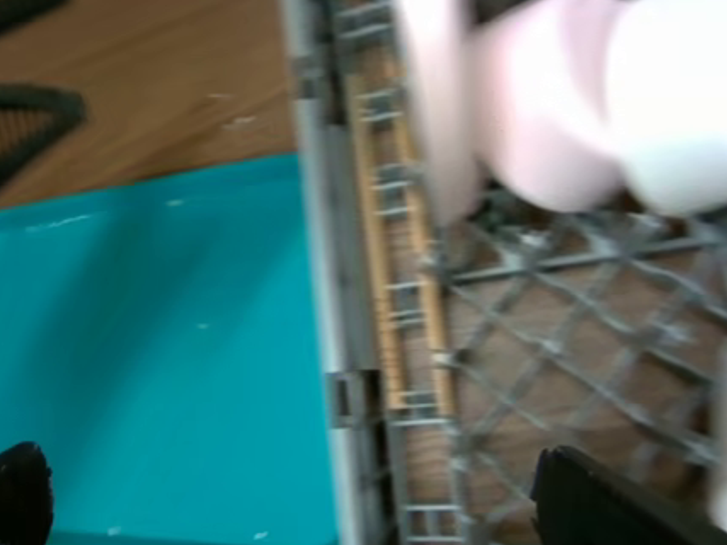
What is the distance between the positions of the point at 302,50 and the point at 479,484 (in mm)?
287

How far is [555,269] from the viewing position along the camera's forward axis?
0.362 meters

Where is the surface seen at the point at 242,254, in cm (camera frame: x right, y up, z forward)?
(-9.6, 1.4, 42.9)

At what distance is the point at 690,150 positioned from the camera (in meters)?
0.261

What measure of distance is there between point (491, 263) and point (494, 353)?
0.192 feet

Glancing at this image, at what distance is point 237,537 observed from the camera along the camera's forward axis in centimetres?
39.4

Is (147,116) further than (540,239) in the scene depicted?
Yes

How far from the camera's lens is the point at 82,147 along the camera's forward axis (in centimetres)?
49.5

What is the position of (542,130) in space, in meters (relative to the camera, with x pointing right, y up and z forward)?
(0.085, 0.068, 0.278)

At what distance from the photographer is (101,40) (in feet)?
1.672

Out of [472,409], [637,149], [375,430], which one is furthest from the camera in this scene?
[472,409]

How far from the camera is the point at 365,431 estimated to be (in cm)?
31.4

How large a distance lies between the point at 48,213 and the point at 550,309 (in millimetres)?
431

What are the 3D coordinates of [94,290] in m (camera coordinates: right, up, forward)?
(-0.237, -0.016, 0.461)

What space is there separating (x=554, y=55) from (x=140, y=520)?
422 millimetres

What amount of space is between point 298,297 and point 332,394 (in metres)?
0.131

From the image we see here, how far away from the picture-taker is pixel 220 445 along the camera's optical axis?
1.339ft

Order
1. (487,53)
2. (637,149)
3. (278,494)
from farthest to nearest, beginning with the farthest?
(278,494) > (487,53) > (637,149)

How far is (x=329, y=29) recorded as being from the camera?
400 mm

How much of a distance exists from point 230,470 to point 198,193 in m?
0.222

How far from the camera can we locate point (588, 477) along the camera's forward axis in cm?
8.4

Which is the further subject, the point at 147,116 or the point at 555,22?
the point at 147,116

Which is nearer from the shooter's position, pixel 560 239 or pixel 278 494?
pixel 560 239
